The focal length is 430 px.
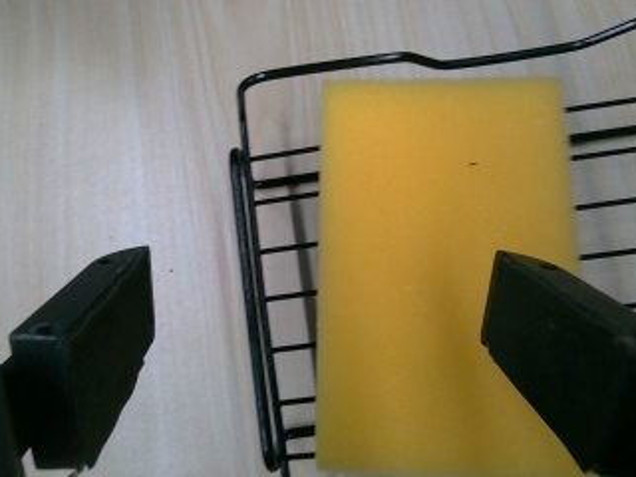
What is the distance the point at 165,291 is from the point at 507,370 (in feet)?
0.464

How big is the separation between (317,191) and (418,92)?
0.068m

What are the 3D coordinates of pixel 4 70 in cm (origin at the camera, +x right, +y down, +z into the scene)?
(-16.0, -8.6, 20.4)

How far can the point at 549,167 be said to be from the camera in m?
0.135

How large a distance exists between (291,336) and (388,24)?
151 millimetres

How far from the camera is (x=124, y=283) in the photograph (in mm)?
77

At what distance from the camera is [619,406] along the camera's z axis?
66mm

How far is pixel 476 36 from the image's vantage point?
8.11 inches

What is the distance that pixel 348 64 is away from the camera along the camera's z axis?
0.646ft

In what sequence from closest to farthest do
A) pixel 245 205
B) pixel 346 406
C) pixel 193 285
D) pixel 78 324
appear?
1. pixel 78 324
2. pixel 346 406
3. pixel 245 205
4. pixel 193 285

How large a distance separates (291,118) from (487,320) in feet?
0.445

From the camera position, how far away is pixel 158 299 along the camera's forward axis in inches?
7.25

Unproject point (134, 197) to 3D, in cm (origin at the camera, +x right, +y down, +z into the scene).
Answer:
(-8.5, -1.9, 19.2)

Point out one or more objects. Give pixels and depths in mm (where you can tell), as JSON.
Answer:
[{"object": "sponge", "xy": [440, 261], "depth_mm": 129}, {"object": "wire rack", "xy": [253, 299]}]

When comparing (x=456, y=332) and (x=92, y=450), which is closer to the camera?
(x=92, y=450)

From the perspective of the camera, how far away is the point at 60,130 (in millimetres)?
198

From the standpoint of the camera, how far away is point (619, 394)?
0.215 ft
